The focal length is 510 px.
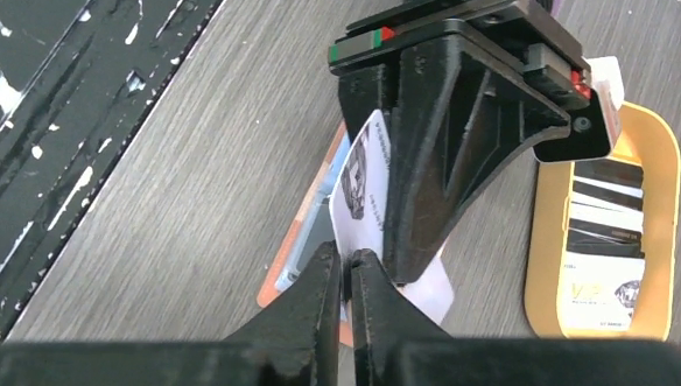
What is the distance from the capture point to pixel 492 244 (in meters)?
0.368

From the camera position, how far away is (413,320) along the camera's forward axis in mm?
91

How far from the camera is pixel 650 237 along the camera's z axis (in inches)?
14.92

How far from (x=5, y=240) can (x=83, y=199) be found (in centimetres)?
4.4

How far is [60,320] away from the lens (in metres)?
0.281

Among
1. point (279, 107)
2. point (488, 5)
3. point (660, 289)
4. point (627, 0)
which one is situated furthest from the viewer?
point (627, 0)

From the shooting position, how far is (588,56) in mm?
417

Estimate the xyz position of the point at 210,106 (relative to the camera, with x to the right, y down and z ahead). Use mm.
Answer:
(-81, -54, 320)

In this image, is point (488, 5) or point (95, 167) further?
point (95, 167)

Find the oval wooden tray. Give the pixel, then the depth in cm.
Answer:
[666, 204], 37.4 cm

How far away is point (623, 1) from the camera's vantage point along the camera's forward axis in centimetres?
43.6

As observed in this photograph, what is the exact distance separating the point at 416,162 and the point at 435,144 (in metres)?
0.013

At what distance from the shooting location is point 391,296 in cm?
10.4

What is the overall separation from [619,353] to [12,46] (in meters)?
0.338

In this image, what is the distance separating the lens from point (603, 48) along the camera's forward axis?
42.2cm

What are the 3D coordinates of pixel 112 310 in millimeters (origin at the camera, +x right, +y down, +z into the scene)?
(-130, 67, 290)

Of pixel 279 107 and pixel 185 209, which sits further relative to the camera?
pixel 279 107

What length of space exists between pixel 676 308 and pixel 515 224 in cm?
17.2
